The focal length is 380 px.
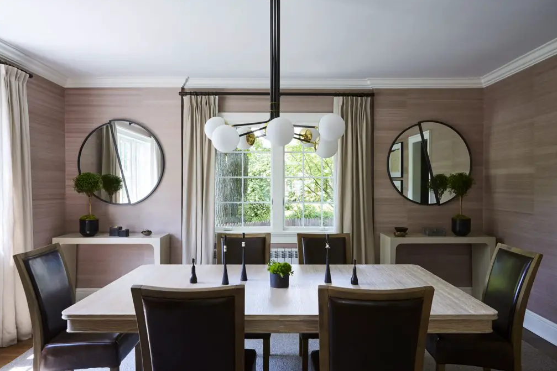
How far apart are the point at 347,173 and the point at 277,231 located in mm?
1033

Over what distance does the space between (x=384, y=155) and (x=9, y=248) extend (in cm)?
372

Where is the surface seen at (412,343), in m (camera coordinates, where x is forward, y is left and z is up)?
(1.51, -0.54, -0.63)

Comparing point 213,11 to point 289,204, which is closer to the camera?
point 213,11

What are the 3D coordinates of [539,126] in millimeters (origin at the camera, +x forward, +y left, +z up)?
(3398, -2350, 534)

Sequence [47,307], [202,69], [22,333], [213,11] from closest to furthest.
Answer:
[47,307] → [213,11] → [22,333] → [202,69]

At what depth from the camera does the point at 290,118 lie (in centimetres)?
424

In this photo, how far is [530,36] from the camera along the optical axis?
304cm

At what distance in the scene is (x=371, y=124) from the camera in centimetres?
425

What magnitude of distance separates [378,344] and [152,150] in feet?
11.3

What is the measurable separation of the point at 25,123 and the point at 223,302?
2.93 meters

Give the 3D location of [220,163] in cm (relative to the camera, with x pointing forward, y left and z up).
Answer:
(434, 67, 26)

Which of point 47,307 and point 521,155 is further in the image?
point 521,155

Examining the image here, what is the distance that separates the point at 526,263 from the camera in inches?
84.1

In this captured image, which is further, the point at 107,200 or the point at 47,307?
the point at 107,200

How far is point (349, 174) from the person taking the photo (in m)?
4.15

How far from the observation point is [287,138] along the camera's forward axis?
2.01 meters

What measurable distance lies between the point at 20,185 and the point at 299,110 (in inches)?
110

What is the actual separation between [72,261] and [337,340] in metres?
3.67

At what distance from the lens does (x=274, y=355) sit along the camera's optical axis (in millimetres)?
2982

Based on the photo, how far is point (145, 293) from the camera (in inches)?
58.5

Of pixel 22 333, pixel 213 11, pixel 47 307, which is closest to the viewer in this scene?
pixel 47 307

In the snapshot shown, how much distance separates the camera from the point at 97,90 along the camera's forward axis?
167 inches
